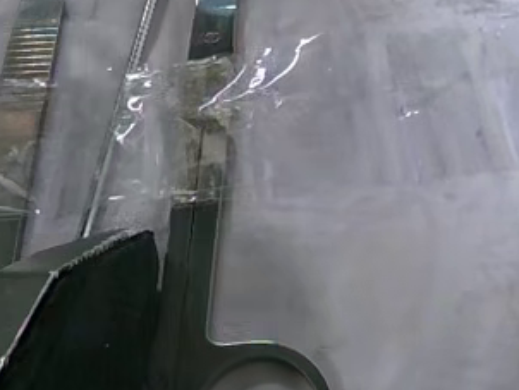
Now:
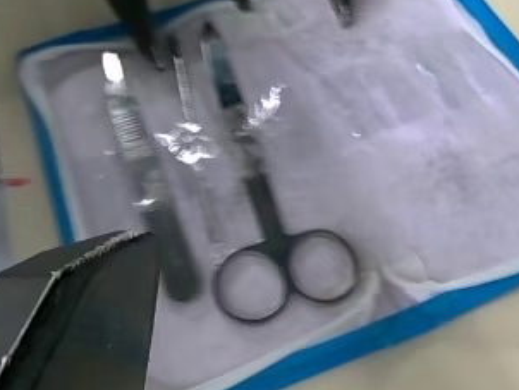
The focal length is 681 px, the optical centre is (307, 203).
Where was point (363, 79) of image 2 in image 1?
[473, 58]
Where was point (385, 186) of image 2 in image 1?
[448, 294]
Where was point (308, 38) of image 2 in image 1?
out of view
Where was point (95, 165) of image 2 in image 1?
out of view
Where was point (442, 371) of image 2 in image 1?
out of view
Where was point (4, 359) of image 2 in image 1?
on the gripper
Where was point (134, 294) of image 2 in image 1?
on the gripper
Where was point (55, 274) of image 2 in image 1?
on the gripper
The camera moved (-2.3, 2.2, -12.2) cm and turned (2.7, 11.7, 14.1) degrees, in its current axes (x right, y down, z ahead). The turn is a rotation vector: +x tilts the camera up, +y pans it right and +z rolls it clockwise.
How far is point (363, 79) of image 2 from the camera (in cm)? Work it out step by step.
Match in image 1: (473, 58)
Lens distortion: small
Corrected for the turn = (473, 58) rotated by (-2.7, -11.7, -14.1) degrees = (296, 76)
Shift in x = 296 - 363 = -67 px
Pixels from centre = 296 - 307 = -11 px
Depth = (focal length * move right - pixels from centre * move ahead) / shift = (681 * (-2.3) - (-11) * (-12.2)) / (-67) = (-1566.3 - 134.2) / (-67) = -1700.5 / (-67) = 25.4 cm
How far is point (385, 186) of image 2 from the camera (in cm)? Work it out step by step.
Match in image 1: (448, 294)
Lens distortion: small
Corrected for the turn = (448, 294) rotated by (-2.7, -11.7, -14.1) degrees = (330, 304)
Shift in y = 304 - 186 = 118 px
Pixels from centre = 304 - 203 = 101 px
Depth = (focal length * move down - pixels from centre * move ahead) / shift = (681 * 2.2 - 101 * (-12.2)) / 118 = (1498.2 - (-1232.2)) / 118 = 2730.4 / 118 = 23.1 cm
